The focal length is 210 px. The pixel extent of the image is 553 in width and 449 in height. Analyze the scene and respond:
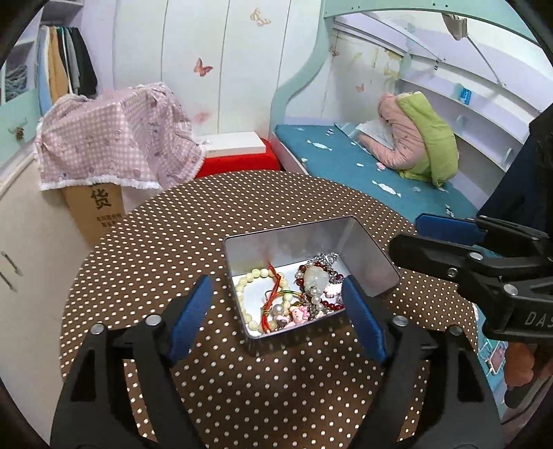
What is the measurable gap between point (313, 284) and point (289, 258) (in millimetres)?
40

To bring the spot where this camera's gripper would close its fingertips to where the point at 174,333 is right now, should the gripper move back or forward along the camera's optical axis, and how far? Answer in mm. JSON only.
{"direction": "back", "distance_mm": 66}

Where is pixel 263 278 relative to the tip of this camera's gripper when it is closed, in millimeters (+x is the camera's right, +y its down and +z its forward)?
(-14, 27, 98)

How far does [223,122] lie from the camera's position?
4.399 ft

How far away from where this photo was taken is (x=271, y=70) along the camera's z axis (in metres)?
1.167

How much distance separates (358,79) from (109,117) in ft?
5.534

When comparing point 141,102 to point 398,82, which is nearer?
point 141,102

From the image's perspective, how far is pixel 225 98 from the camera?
48.22 inches

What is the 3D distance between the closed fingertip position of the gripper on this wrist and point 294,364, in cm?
10.4

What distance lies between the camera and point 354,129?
1432mm

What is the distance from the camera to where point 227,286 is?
8.65 inches

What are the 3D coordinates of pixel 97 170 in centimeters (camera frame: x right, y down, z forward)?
(-71.4, -20.9, 60.4)

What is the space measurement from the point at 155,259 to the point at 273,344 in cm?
17.7

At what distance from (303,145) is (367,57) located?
1.022m

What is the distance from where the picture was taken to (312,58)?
114.6 centimetres

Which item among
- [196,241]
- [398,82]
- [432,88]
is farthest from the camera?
[398,82]

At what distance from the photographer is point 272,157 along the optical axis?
50.12 inches

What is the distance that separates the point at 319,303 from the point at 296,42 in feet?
5.106

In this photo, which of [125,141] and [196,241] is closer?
[196,241]

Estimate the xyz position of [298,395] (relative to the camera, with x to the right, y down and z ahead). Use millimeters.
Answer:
(19, 153, 141)

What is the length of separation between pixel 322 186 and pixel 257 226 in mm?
164

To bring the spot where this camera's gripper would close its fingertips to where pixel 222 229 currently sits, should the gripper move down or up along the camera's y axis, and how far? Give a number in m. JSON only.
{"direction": "up", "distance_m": 0.025}

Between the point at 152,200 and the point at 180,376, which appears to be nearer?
the point at 180,376

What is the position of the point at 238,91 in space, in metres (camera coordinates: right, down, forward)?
(-0.257, -0.881, 1.218)

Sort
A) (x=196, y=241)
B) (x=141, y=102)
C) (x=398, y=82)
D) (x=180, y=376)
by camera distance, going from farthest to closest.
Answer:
(x=398, y=82), (x=141, y=102), (x=196, y=241), (x=180, y=376)

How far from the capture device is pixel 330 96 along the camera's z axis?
1397 millimetres

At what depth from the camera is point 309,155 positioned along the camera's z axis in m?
1.133
